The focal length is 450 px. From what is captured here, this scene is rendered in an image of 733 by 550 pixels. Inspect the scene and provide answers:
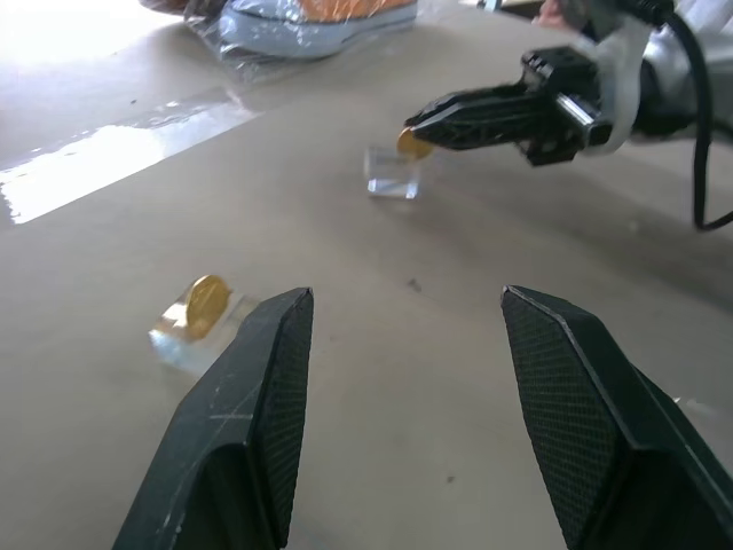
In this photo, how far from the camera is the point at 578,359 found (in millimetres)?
69

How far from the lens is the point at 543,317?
3.22 inches

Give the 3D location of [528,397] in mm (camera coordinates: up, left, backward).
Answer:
(-24, -32, -90)

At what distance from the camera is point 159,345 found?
0.17 metres

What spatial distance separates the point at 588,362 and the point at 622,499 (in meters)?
0.02

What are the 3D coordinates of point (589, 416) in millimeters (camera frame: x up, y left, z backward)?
(-21, -32, -66)

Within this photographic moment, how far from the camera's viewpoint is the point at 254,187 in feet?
0.86

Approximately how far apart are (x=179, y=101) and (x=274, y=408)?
1.058 feet

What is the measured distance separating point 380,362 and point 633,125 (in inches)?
7.85

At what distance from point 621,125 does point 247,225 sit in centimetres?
20.4

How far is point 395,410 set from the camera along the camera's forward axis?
6.46 inches

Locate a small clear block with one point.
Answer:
(186, 338)

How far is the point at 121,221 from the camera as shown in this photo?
22.2 cm

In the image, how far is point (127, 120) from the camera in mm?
295

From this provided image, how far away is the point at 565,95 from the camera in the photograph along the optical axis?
244mm

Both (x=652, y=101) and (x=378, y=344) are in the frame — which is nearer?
(x=378, y=344)

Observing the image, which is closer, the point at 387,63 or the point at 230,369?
the point at 230,369

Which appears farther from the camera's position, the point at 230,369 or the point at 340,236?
the point at 340,236
